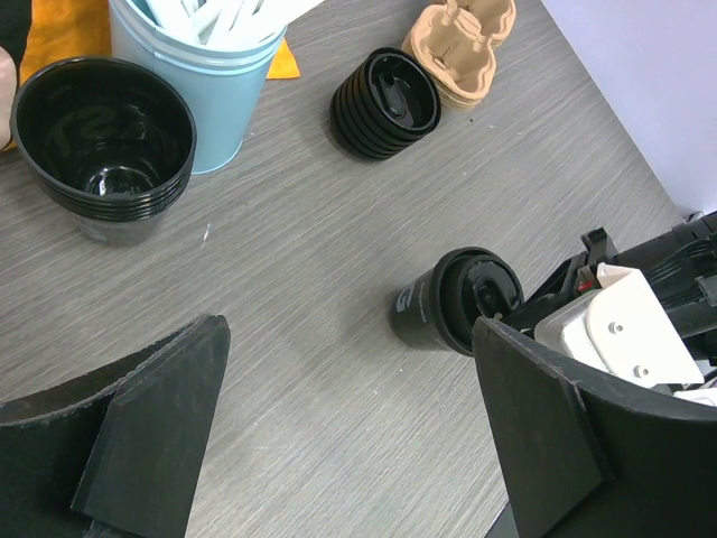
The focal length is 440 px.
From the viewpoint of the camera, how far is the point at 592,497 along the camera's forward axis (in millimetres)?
76

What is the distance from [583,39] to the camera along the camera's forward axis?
70.8 cm

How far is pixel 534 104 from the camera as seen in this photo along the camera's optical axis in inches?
24.61

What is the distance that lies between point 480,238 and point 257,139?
0.268 meters

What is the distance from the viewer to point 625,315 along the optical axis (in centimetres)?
17.6

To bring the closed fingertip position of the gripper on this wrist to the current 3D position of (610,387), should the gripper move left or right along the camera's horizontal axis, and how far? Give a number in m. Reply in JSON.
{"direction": "right", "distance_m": 0.052}

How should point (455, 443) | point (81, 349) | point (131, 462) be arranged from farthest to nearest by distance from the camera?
point (455, 443) → point (81, 349) → point (131, 462)

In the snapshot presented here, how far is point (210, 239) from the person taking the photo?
0.372m

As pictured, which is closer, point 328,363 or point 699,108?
point 328,363

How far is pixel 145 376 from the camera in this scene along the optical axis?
0.092 meters

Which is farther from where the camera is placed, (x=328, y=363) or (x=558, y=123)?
(x=558, y=123)

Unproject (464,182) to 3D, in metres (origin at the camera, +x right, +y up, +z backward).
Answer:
(0.124, 0.106, -0.520)

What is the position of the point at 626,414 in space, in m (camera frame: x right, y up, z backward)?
(0.041, -0.022, -0.067)

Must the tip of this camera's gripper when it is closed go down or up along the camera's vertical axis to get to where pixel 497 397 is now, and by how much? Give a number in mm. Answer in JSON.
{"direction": "down", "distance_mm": 18}

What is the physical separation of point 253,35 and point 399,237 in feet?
0.790

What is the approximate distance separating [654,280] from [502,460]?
163 mm

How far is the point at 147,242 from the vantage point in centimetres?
34.9

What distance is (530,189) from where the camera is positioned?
57.0 centimetres

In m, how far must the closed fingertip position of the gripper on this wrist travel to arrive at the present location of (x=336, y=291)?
0.262

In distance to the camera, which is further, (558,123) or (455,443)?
(558,123)

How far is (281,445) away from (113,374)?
11.30 inches

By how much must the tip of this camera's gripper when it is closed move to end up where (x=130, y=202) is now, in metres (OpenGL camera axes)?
(-0.123, 0.056, -0.093)

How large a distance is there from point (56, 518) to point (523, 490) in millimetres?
97

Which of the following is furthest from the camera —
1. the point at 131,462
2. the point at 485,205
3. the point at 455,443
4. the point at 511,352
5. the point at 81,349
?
the point at 485,205

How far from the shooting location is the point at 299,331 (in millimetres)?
385

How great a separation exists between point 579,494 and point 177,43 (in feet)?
0.889

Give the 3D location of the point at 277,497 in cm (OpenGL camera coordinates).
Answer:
(-6.4, -17.6, -34.2)
